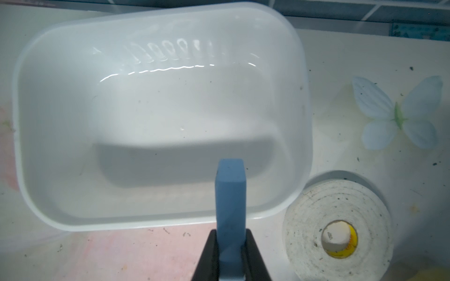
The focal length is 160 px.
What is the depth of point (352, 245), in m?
0.18
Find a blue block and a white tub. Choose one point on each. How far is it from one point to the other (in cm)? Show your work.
Blue block: at (227, 231), depth ≈ 7.1 cm
White tub: at (146, 95), depth ≈ 20.1 cm
Difference in the image plane ≈ 14.1 cm
Depth difference = 20.1 − 7.1 = 13.0 cm
Straight-line distance = √(difference in the image plane² + depth difference²) = √(14.1² + 13.0²) = 19.2 cm
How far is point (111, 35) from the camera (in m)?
0.16
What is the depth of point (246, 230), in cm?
7.6
